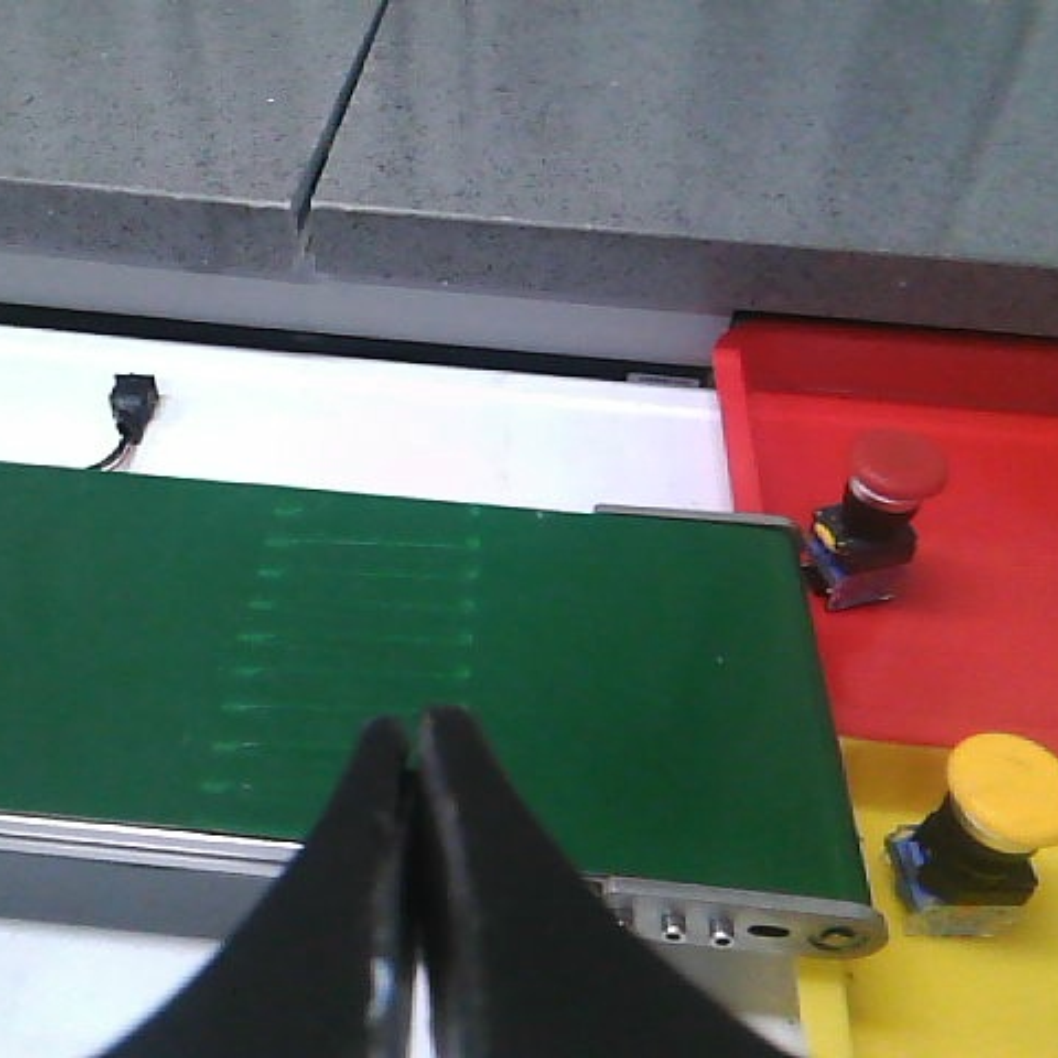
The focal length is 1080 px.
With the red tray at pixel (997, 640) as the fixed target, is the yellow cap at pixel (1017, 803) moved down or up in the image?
Up.

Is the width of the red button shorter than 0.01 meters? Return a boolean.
False

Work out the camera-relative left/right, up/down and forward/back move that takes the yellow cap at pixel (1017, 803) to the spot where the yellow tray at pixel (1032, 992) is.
Right: 0.025 meters, down: 0.072 meters, forward: 0.034 meters.

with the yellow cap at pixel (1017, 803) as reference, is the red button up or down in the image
Up.

